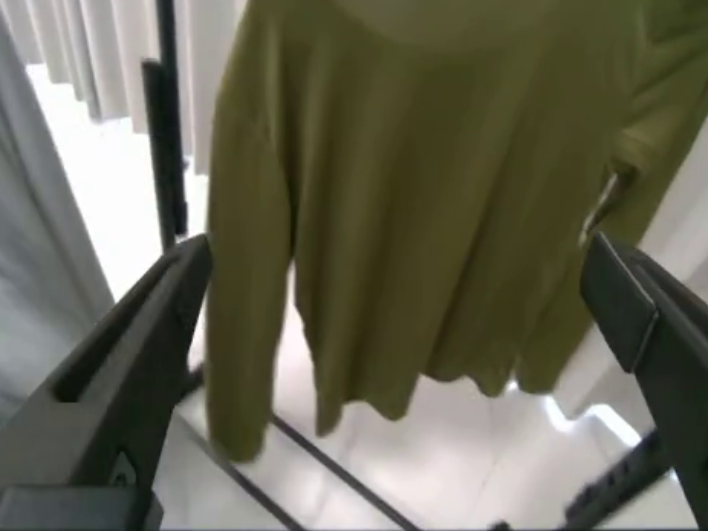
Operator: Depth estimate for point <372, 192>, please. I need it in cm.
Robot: 45.0
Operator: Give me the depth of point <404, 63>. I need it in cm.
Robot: 38.1
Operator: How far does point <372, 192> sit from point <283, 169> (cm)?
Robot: 8.2
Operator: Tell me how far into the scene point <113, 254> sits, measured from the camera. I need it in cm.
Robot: 137.0
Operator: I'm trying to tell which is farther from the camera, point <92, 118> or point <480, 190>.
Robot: point <92, 118>
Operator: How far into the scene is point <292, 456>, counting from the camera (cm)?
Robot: 102.9
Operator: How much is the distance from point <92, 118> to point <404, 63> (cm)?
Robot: 186.8
